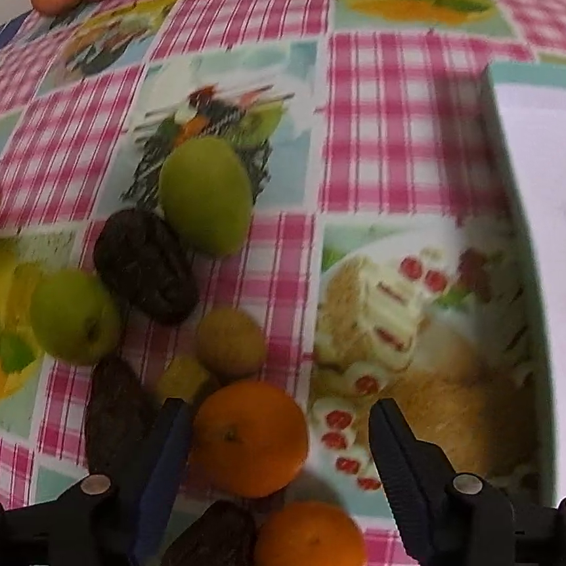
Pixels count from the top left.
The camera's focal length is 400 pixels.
Query: To push the small yellow fruit at (228, 343) toward the green apple, should I put my hand on the left or right side of the small yellow fruit at (228, 343), as seen from the camera?
Result: Right
Query: In image coordinates where y increases downward, which object has the bigger y value: the small yellow fruit at (228, 343) or the green oval fruit at (207, 195)?
Result: The small yellow fruit
Query: Reading the picture downward from its upper edge, which comes last, the green oval fruit at (207, 195) or the green apple?
Result: The green apple
Query: If the photo were rotated 180 degrees, would the mandarin at (249, 436) be to the right or left of the green apple?
Result: Left
